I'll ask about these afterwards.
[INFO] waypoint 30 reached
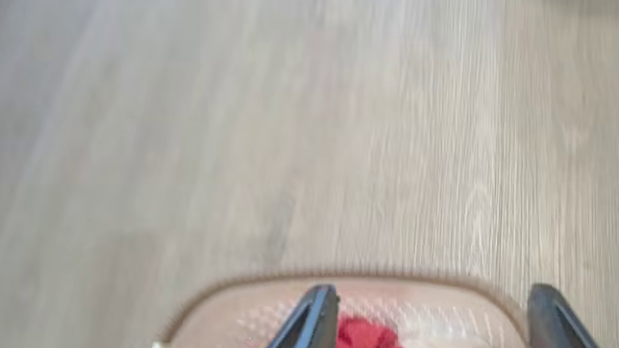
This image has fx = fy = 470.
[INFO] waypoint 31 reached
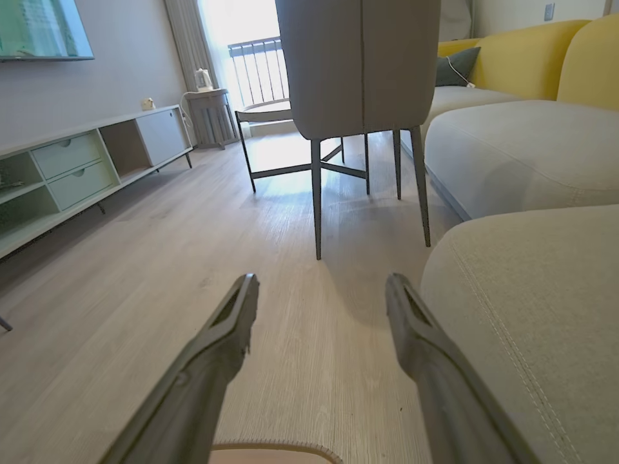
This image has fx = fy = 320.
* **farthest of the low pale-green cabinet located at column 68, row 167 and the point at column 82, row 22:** The point at column 82, row 22
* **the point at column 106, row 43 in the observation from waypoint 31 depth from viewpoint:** 2.477 metres
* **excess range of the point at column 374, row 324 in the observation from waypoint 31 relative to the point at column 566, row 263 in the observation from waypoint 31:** 0.468 metres
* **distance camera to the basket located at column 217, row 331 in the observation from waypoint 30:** 0.422 metres
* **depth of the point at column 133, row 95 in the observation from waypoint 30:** 0.883 metres
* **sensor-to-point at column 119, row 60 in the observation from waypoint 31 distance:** 2.595 metres
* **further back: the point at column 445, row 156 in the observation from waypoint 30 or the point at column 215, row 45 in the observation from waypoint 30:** The point at column 215, row 45 in the observation from waypoint 30
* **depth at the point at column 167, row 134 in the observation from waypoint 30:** 0.796 metres
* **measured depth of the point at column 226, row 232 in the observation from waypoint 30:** 0.646 metres
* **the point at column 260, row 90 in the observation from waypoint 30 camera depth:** 0.750 metres
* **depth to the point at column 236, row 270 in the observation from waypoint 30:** 0.605 metres
